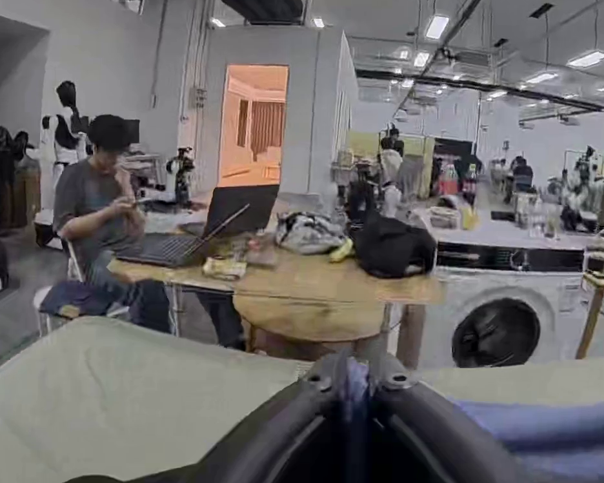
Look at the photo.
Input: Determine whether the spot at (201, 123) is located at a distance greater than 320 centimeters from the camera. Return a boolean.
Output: True
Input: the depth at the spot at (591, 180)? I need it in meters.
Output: About 4.832 meters.
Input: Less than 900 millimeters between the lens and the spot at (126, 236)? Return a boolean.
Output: False
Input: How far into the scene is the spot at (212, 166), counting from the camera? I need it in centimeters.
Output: Close to 610.3 centimeters.
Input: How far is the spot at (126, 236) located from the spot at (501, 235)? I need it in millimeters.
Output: It comes to 1652 millimeters.
